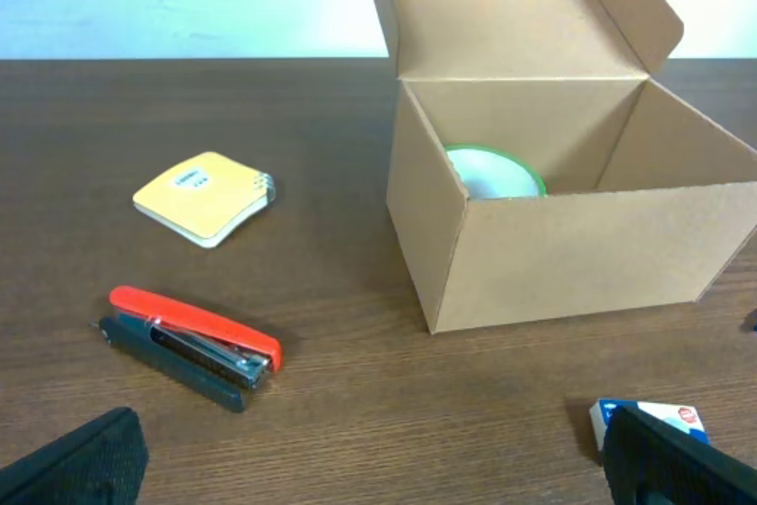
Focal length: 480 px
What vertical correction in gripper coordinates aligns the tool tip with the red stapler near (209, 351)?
down 7.8 centimetres
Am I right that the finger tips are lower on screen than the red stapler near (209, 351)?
yes
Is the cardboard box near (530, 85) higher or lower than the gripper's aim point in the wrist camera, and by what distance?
up 3.9 centimetres
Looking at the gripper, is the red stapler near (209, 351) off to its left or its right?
left
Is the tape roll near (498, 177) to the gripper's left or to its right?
right
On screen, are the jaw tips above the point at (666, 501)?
yes
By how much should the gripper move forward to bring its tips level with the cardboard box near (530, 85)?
28.0 centimetres
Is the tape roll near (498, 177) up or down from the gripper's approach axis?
down
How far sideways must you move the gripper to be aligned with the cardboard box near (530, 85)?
right 10.5 centimetres
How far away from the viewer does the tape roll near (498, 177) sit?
34.7 centimetres
